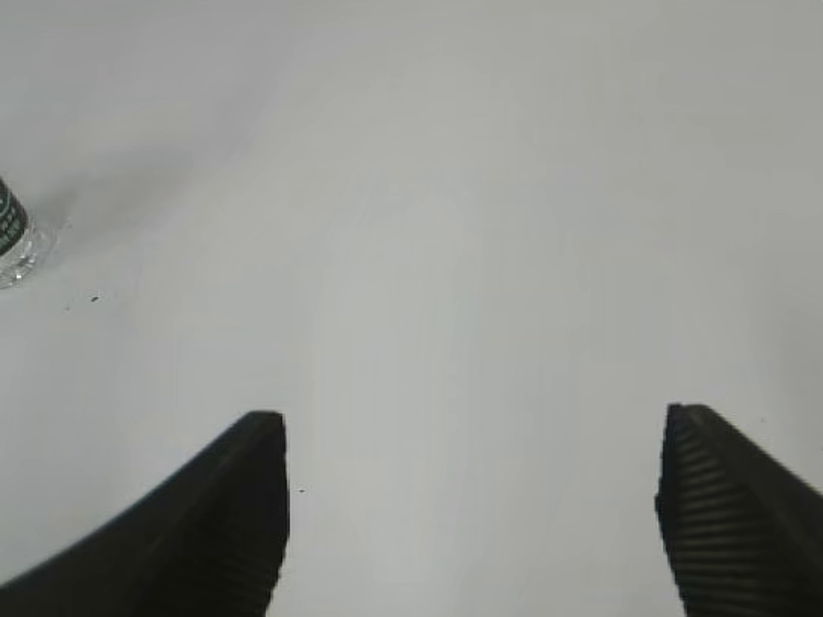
How far apart are the jaw tips and the bottle located at (24,243)? The gap between the jaw tips and the bottle located at (24,243) is about 0.410 m.
